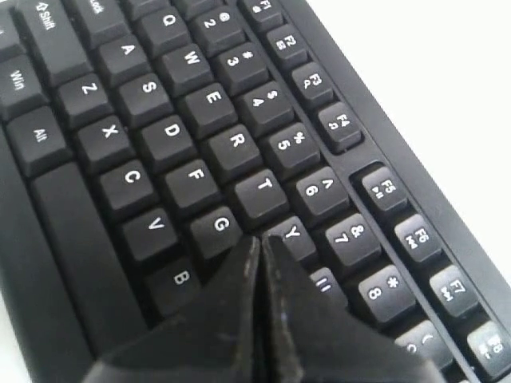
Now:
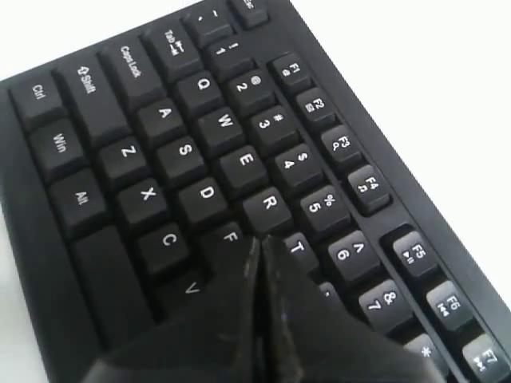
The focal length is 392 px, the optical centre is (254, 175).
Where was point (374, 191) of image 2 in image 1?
[345, 129]
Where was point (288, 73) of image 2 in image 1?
[259, 9]
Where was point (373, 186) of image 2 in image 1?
[344, 123]
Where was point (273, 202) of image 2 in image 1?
[241, 139]
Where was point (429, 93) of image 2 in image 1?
[406, 36]
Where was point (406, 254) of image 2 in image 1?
[375, 190]
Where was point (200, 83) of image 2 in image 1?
[166, 19]
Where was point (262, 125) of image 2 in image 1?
[230, 63]
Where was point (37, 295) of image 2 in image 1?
out of view
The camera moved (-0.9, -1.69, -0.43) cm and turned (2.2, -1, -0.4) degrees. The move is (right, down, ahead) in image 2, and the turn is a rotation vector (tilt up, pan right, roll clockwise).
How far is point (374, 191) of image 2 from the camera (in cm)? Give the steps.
Same point in image 1: (345, 129)
Lens distortion: small
Without the rotation = (345, 129) rotated by (-2.2, 1, 0.4) degrees = (352, 145)
Parallax in y = 145 - 191 = -46 px
Pixels from centre = 145 - 175 = -30 px
Depth = (focal length * move down - pixels from centre * move ahead) / parallax = (392 * (-1.69) - (-30) * (-0.43)) / (-46) = (-662.48 - 12.9) / (-46) = -675.38 / (-46) = 14.7 cm
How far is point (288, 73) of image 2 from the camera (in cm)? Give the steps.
Same point in image 1: (259, 9)
Lens distortion: small
Without the rotation = (259, 9) rotated by (-2.2, 1, 0.4) degrees = (267, 26)
Parallax in y = 26 - 73 = -47 px
Pixels from centre = 26 - 175 = -149 px
Depth = (focal length * move down - pixels from centre * move ahead) / parallax = (392 * (-1.69) - (-149) * (-0.43)) / (-47) = (-662.48 - 64.07) / (-47) = -726.55 / (-47) = 15.5 cm
